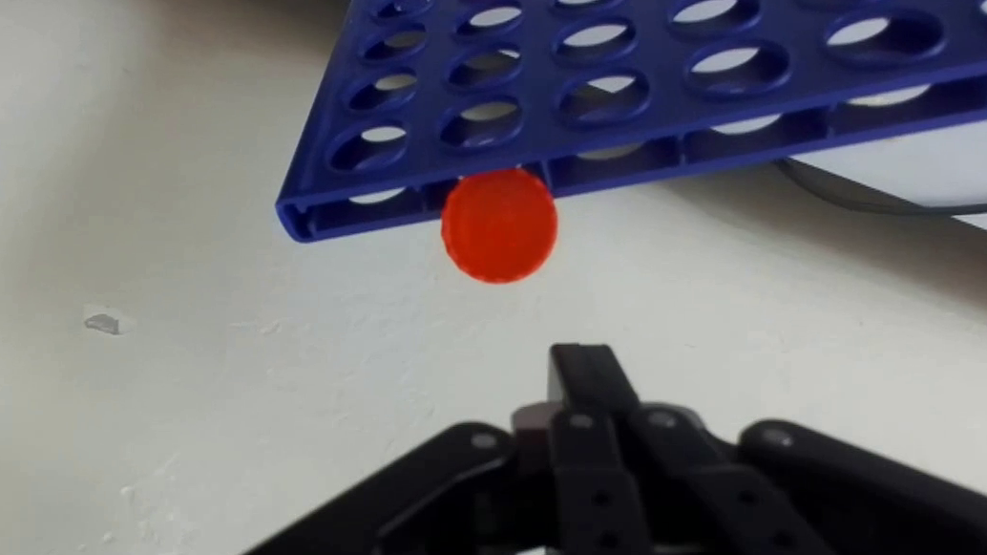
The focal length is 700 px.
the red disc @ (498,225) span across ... 31 millimetres
